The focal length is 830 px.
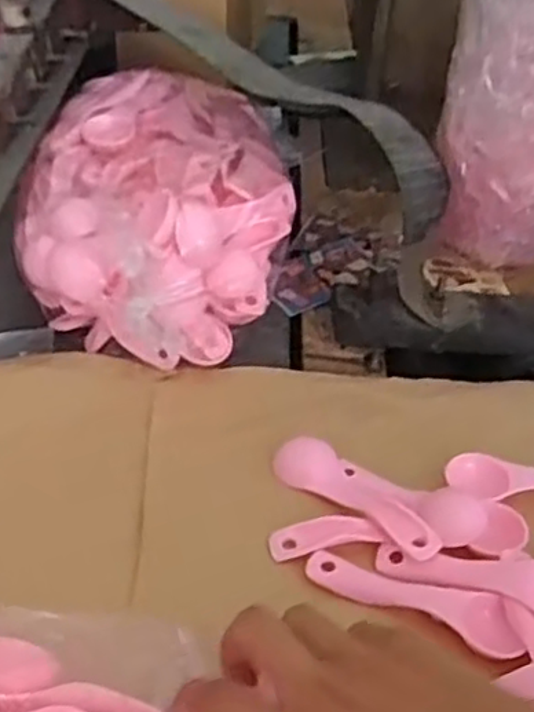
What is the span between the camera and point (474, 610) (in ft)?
1.251

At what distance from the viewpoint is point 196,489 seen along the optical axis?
455 mm

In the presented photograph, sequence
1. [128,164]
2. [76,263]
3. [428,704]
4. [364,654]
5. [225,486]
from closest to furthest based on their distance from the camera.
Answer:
[428,704] < [364,654] < [225,486] < [76,263] < [128,164]

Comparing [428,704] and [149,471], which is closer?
[428,704]

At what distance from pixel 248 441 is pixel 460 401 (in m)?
0.141

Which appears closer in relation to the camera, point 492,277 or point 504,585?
point 504,585

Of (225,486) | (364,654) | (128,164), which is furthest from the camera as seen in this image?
(128,164)

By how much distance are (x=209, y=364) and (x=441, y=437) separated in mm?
152

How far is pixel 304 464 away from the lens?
0.463 metres

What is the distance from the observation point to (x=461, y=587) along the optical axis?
1.285 ft

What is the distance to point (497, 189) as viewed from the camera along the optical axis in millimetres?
561

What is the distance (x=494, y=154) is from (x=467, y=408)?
0.514 ft

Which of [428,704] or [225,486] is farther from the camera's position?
[225,486]

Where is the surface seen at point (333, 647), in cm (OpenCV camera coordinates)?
(2.5, 10.9, 29.6)

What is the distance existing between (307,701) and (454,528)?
0.539 feet

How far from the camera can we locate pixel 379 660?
0.928ft

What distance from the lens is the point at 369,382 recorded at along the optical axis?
0.543 meters

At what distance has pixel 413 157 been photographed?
57.0cm

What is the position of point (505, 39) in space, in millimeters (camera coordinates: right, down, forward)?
(132, -168, 495)

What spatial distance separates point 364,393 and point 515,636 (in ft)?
0.675

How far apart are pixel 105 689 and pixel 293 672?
8.7 centimetres

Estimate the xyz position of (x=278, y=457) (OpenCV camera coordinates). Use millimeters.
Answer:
(7, 59, 470)

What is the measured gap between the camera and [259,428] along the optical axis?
50.4 cm
